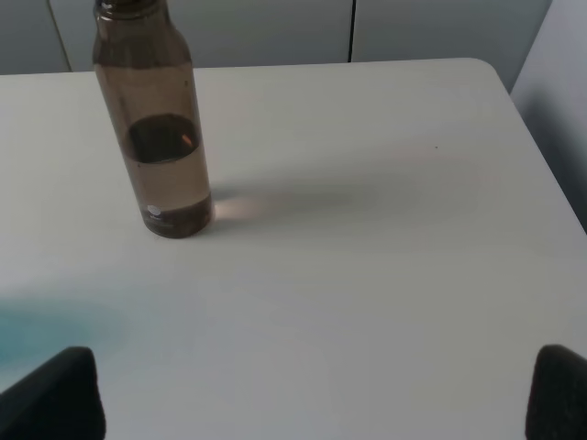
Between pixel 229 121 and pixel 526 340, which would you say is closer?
pixel 526 340

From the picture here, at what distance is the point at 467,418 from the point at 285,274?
17.0 centimetres

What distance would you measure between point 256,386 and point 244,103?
0.321 metres

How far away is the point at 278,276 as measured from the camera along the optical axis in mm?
452

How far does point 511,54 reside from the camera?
77.3 centimetres

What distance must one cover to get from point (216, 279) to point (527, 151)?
33.4 centimetres

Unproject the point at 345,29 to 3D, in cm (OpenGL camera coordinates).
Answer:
(6.4, 24.9, -73.0)

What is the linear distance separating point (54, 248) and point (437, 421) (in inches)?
12.90

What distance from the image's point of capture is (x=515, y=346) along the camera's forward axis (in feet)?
1.369

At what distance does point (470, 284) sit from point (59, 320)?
1.053 feet

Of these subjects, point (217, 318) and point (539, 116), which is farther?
point (539, 116)

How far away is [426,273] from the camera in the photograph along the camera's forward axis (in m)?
0.459

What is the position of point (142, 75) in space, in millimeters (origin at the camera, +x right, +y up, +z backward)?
(-99, 94, -362)

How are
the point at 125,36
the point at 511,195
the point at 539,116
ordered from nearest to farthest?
the point at 125,36
the point at 511,195
the point at 539,116

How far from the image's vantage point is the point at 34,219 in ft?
1.597

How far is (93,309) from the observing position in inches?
16.90

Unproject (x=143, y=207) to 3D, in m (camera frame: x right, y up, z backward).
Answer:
(-0.125, 0.012, -0.462)

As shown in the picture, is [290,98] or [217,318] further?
[290,98]

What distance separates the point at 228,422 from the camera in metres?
0.373

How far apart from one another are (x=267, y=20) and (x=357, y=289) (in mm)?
423

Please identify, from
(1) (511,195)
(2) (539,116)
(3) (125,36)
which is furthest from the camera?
(2) (539,116)

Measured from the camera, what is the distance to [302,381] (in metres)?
0.393

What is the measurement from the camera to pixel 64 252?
1.523 ft
